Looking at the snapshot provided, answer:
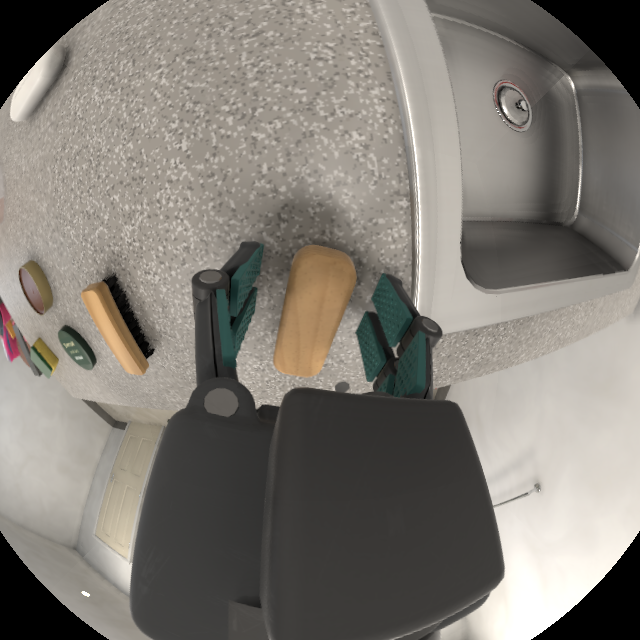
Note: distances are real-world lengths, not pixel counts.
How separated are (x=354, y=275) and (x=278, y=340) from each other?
6.4 cm

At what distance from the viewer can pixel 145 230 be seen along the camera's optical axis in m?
0.126

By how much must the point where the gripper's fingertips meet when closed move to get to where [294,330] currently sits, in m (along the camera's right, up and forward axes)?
(-0.012, -0.016, 0.003)

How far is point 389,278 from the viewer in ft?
0.431

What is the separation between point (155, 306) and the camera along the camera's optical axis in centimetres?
16.6

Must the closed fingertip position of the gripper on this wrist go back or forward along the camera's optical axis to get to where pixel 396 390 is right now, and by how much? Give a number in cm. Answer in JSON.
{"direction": "back", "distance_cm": 4.9}

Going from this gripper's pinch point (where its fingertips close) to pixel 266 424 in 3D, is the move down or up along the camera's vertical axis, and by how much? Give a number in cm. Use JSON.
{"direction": "down", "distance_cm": 3.2}

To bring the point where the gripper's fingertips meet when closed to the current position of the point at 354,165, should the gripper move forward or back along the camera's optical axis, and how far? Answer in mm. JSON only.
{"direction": "back", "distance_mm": 26}

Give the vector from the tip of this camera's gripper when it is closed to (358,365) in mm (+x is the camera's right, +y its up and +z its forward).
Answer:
(39, -52, 75)

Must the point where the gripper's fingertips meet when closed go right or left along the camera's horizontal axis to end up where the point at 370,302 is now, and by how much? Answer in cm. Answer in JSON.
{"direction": "right", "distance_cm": 4.0}

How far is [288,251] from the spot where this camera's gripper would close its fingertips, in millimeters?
39

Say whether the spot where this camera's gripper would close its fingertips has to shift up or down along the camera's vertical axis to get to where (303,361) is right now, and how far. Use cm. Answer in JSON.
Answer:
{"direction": "down", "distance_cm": 3.8}

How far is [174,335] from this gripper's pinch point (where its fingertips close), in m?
0.145

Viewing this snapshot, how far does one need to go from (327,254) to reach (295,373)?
0.090m

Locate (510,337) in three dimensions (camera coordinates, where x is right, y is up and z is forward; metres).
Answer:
(0.211, -0.019, 0.195)

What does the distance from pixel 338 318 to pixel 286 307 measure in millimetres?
31

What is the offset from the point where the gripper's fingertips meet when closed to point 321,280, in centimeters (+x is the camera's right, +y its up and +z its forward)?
(0.4, 1.1, -1.7)

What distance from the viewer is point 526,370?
0.688 metres

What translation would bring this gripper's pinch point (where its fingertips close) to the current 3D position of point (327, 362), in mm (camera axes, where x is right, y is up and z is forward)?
(10, -48, 71)

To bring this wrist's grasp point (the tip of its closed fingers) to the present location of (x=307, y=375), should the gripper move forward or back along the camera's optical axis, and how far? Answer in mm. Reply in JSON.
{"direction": "forward", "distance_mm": 30}
